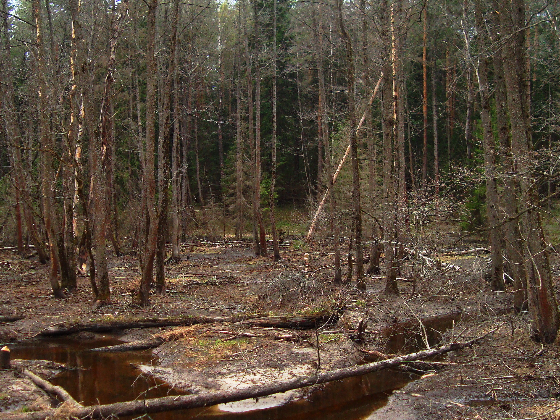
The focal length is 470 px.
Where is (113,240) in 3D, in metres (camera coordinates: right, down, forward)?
(-7.68, 1.40, 21.50)

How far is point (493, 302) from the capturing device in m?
12.5

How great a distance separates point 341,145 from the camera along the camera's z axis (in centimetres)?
2117

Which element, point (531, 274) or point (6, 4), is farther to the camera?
point (6, 4)

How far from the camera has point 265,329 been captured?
31.9 ft

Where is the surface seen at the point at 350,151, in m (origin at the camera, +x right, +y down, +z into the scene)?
(2.50, -2.07, 16.55)

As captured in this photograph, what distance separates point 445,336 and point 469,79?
11.6 m

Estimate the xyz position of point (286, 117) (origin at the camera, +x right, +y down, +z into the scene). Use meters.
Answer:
(0.43, -6.51, 32.94)

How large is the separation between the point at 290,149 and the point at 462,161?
12196 millimetres

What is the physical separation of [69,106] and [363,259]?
452 inches

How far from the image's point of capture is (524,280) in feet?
33.5

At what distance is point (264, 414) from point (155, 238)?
5.83m

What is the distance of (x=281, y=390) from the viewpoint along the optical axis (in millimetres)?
6203

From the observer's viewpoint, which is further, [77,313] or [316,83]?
[316,83]

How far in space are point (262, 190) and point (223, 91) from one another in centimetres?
1030

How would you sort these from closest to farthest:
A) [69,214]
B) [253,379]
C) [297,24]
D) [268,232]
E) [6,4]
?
1. [253,379]
2. [69,214]
3. [6,4]
4. [297,24]
5. [268,232]

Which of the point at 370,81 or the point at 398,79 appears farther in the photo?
the point at 370,81

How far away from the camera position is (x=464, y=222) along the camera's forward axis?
2375cm

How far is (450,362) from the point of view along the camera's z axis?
7907 mm

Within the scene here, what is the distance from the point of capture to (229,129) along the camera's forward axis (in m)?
38.0

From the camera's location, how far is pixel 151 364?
8265mm

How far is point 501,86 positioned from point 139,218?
12.8 m

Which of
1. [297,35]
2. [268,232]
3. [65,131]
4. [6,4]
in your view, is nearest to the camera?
[65,131]
